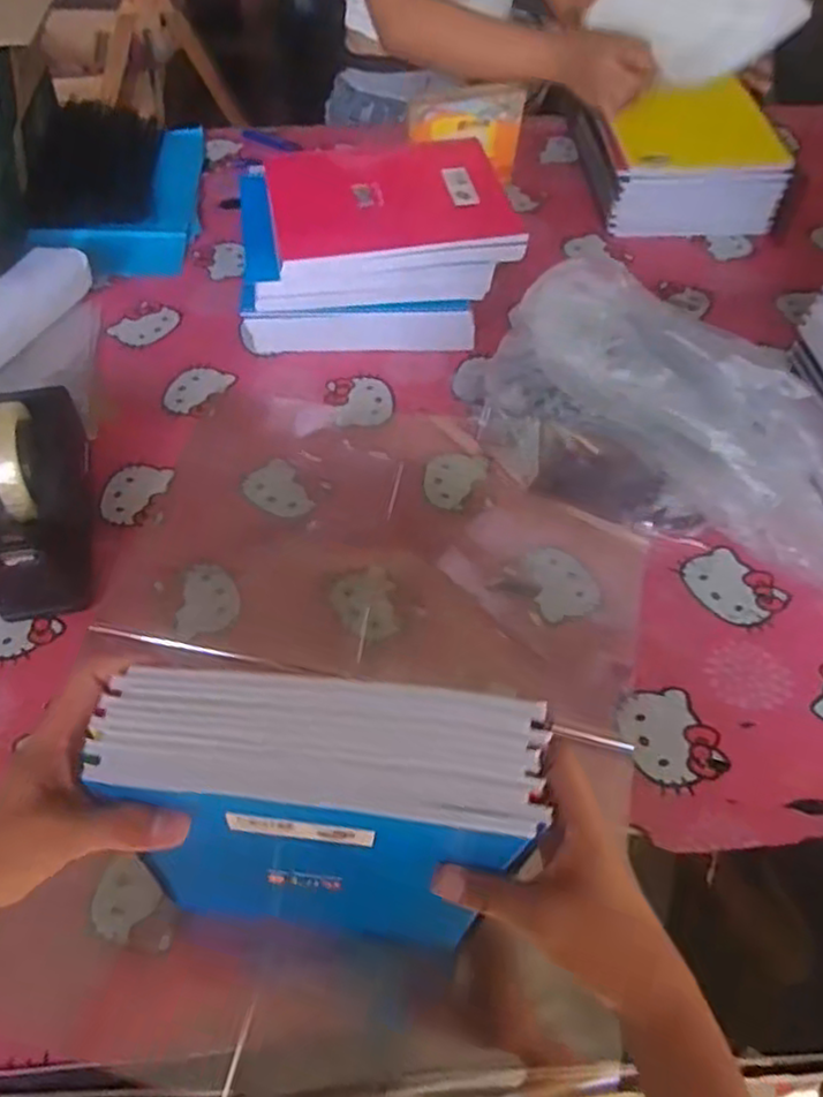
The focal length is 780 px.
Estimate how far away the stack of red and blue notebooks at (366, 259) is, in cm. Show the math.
Opposite edges: (241, 243), (528, 243)
True size ≈ 32.5 cm
Apparent size = 528 − 241 = 287 px
Depth = focal length × true size / apparent size = 780 × 32.5 / 287 = 88.3 cm
